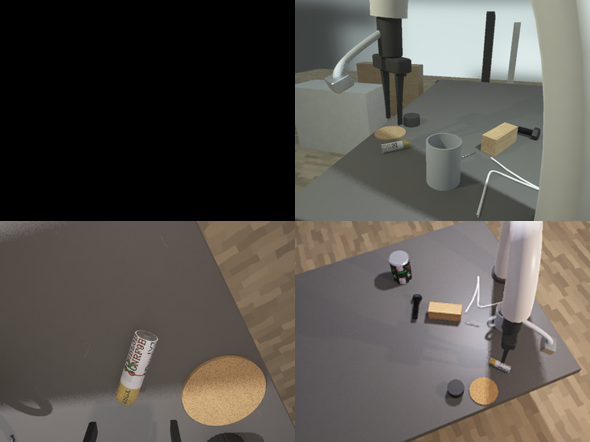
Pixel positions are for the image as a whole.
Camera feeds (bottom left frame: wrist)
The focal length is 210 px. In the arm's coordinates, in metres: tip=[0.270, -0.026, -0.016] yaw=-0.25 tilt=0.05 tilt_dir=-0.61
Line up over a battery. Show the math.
Battery: pixel (135, 367)
Where the gripper would land: (133, 372)
Error right in the picture ≈ 0.002 m
Error up in the picture ≈ 0.007 m
Picture right, in the arm's axes = (cos(yaw), sin(yaw)) = (cos(-0.25), sin(-0.25)) = (0.969, -0.247)
Picture up, in the arm's axes = (-sin(yaw), cos(yaw)) = (0.247, 0.969)
Move = error right · picture right + error up · picture up = 0.002 · (0.969, -0.247) + 0.007 · (0.247, 0.969) = (0.004, 0.006) m
New position = tip + move = (0.270, -0.026) + (0.004, 0.006) = (0.274, -0.020) m
Length of the move = √(0.004² + 0.006²) = 0.007 m
Lined up already (within 0.02 m)? 0.007 < 0.02, so yes
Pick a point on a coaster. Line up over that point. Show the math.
Coaster: pixel (223, 390)
Where the gripper would land: (133, 372)
Error right in the picture ≈ 0.092 m
Error up in the picture ≈ -0.038 m
Picture right, in the arm's axes = (cos(yaw), sin(yaw)) = (cos(-0.25), sin(-0.25)) = (0.969, -0.247)
Picture up, in the arm's axes = (-sin(yaw), cos(yaw)) = (0.247, 0.969)
Move = error right · picture right + error up · picture up = 0.092 · (0.969, -0.247) + (-0.038) · (0.247, 0.969) = (0.080, -0.060) m
New position = tip + move = (0.270, -0.026) + (0.080, -0.060) = (0.350, -0.086) m
Length of the move = √(0.080² + (-0.060)²) = 0.100 m
Lined up already (within 0.02 m)? 0.100 ≥ 0.02, so no
